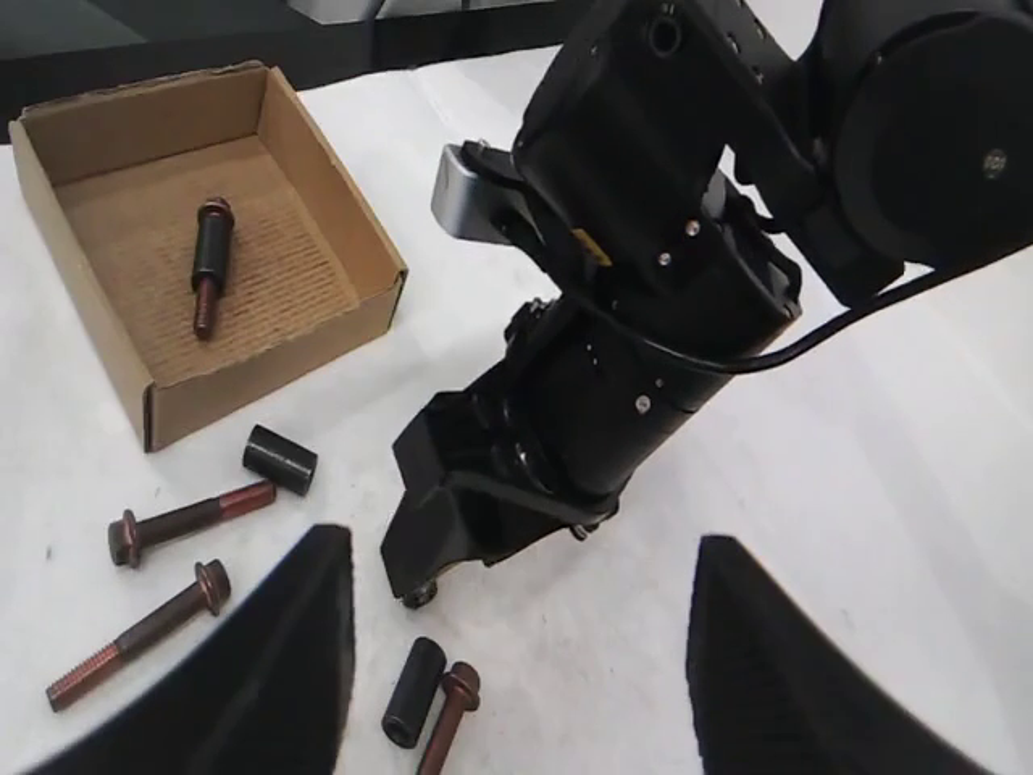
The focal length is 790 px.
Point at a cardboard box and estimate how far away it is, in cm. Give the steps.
Pixel: (276, 360)
Opposite edges: (69, 292), (335, 153)
Span in the image = sqrt((335 - 69)**2 + (292 - 153)**2) = 300 px
Real span ~ 14.6 cm
Distance = focal length * real span / span in the image = 790 * 14.6 / 300 = 38.4 cm
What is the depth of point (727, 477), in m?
0.438
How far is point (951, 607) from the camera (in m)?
0.439
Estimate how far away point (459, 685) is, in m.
0.311
